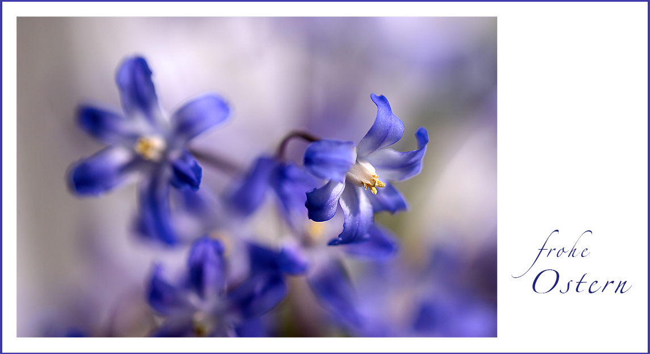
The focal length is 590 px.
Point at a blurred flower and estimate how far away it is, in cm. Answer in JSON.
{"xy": [146, 147], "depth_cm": 9.8}
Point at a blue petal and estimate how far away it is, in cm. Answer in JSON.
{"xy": [156, 210], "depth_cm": 9.9}
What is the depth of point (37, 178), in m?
0.12
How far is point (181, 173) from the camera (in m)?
0.09
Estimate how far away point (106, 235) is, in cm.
13.6
